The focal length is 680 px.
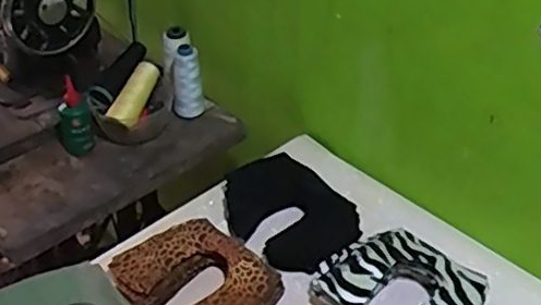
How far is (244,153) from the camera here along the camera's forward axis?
3.410ft

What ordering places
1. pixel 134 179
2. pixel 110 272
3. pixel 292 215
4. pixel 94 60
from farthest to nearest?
pixel 94 60, pixel 134 179, pixel 292 215, pixel 110 272

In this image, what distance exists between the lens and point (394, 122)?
34.56 inches

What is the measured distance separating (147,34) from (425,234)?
2.096 feet

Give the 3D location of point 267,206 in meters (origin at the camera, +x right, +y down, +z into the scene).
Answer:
(-0.004, 0.068, 0.866)

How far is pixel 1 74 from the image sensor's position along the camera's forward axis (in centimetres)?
107.7

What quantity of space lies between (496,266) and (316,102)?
327mm

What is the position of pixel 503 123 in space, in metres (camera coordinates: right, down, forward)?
(0.251, -0.031, 0.745)

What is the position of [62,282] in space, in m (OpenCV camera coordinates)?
(-0.213, 0.133, 0.695)

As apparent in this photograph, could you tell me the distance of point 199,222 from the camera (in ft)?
2.670

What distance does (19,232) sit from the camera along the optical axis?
0.870 metres

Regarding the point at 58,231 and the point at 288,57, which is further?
the point at 288,57

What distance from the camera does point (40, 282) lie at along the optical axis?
697 mm

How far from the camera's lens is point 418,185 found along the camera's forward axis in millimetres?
889

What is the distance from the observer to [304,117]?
0.999m

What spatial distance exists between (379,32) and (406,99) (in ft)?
0.295

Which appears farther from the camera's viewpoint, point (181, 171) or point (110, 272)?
point (181, 171)

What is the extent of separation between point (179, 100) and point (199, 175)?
127 mm

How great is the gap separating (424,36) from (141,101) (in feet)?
1.395

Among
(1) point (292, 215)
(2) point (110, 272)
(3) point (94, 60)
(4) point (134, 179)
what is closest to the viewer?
(2) point (110, 272)

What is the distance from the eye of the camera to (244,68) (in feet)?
3.432

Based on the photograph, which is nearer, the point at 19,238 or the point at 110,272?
the point at 110,272

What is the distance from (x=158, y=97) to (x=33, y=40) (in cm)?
20.3
